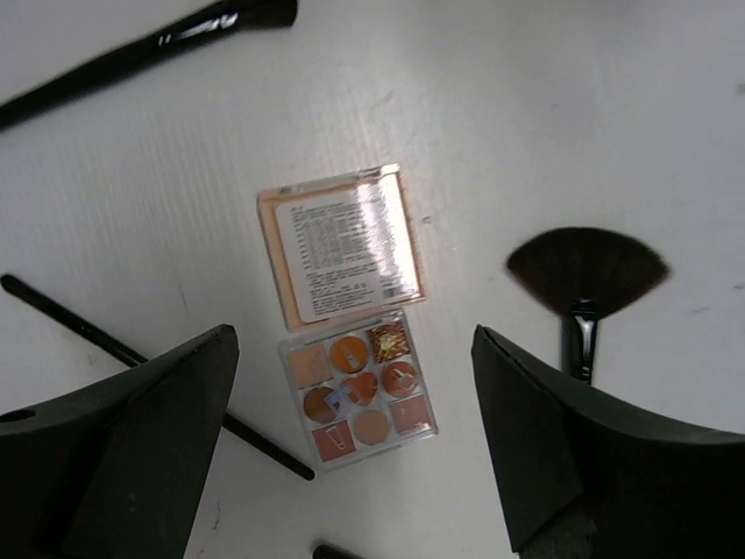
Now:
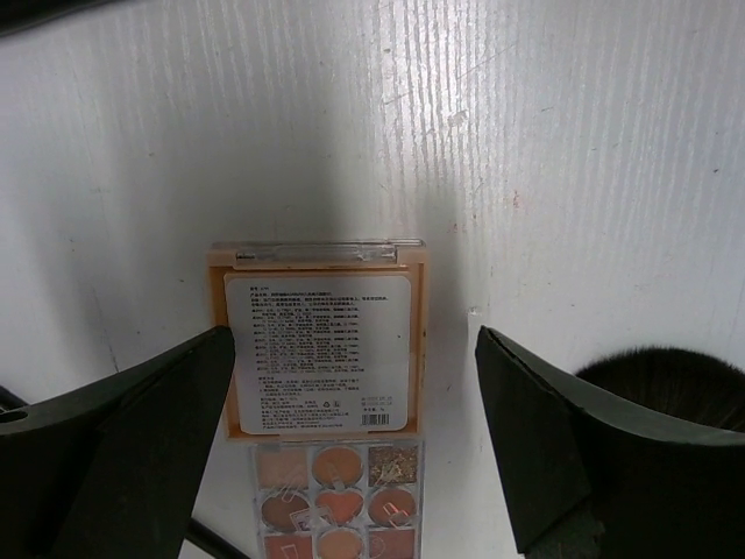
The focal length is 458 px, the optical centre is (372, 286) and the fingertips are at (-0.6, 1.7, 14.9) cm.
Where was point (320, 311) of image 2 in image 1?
[339, 217]
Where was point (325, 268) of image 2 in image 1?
[337, 186]
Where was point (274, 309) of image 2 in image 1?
[309, 221]
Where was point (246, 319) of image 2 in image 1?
[291, 232]
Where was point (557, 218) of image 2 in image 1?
[466, 149]
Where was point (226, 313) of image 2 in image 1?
[278, 231]
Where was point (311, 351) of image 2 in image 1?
[338, 247]
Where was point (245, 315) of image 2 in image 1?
[290, 229]
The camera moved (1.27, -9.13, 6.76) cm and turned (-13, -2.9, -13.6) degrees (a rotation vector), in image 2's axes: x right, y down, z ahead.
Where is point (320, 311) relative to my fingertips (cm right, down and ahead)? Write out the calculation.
Match in image 1: (339, 217)
Lens distortion: small
Corrected for the turn = (339, 217) rotated by (13, 2.9, 13.6) degrees = (392, 103)
Parallax in y = 103 − 311 = -208 px
Pixels from centre = 103 − 286 = -183 px
Depth = (focal length × move down − pixels from centre × move ahead) / parallax = (458 × (-9.13) − (-183) × 6.76) / (-208) = (-4181.54 − (-1237.08)) / (-208) = -2944.46 / (-208) = 14.2 cm
Right of the camera = (x − centre x) × depth / focal length = (320 − 372) × 14.2 / 458 = -1.6 cm
Down from the camera = (y − centre y) × depth / focal length = (311 − 286) × 14.2 / 458 = 0.8 cm
Offset = (right, down, depth) − fingertips = (-1.6, 0.8, 14.2) − (-0.6, 1.7, 14.9) = (-1.0, -0.9, -0.7) cm
If I closed now, would that point be between the fingertips? maybe
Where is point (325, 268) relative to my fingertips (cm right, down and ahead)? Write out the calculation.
Match in image 1: (337, 186)
Lens distortion: small
Corrected for the turn = (337, 186) rotated by (13, 2.9, 13.6) degrees = (398, 67)
Parallax in y = 67 − 268 = -201 px
Pixels from centre = 67 − 286 = -219 px
Depth = (focal length × move down − pixels from centre × move ahead) / parallax = (458 × (-9.13) − (-219) × 6.76) / (-201) = (-4181.54 − (-1480.44)) / (-201) = -2701.1 / (-201) = 13.4 cm
Right of the camera = (x − centre x) × depth / focal length = (325 − 372) × 13.4 / 458 = -1.4 cm
Down from the camera = (y − centre y) × depth / focal length = (268 − 286) × 13.4 / 458 = -0.5 cm
Offset = (right, down, depth) − fingertips = (-1.4, -0.5, 13.4) − (-0.6, 1.7, 14.9) = (-0.8, -2.2, -1.5) cm
If I closed now, would that point be between the fingertips? no
